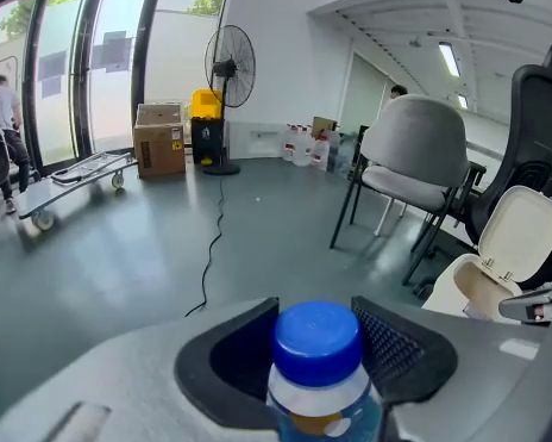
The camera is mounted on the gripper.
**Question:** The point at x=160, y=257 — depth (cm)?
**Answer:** 81.7 centimetres.

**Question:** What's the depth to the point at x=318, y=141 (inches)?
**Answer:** 96.1 inches.

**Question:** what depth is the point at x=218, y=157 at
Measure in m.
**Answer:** 2.175 metres.

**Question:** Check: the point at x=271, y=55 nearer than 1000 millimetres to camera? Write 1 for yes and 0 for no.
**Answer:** 0

